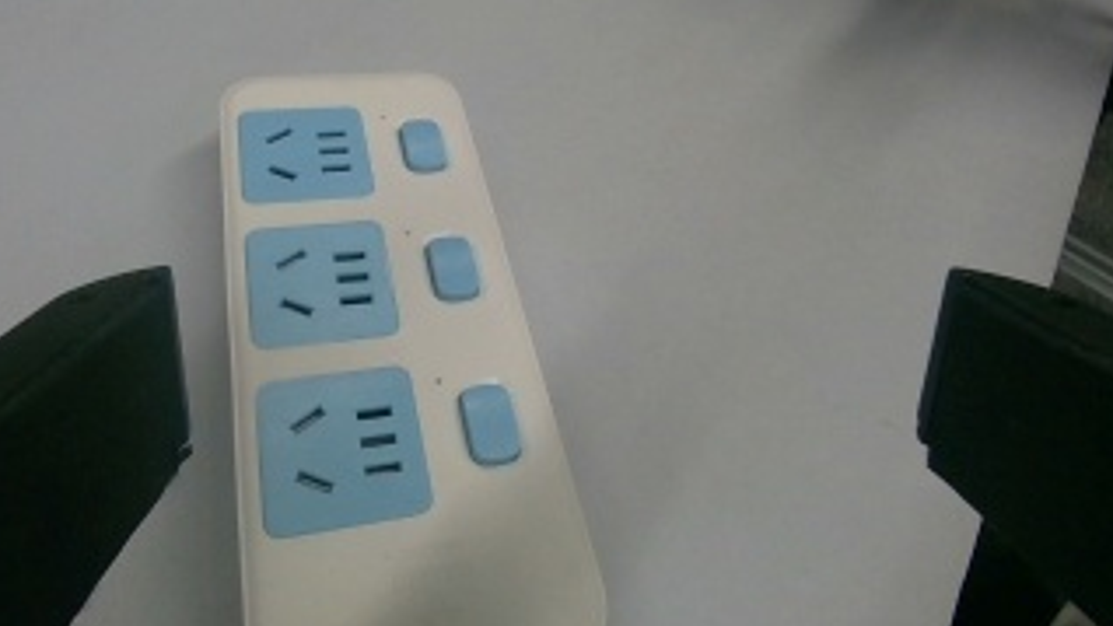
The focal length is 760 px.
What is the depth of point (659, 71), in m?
0.301
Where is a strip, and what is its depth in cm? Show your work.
Position in the image: (390, 361)
Edges: (234, 378), (538, 363)
Span in the image = sqrt((538 - 234)**2 + (378 - 363)**2) = 304 px
True span ~ 7.0 cm
Distance = focal length * true span / span in the image = 760 * 7.0 / 304 = 17.5 cm
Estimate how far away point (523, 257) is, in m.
0.236
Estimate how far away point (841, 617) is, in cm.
18.6
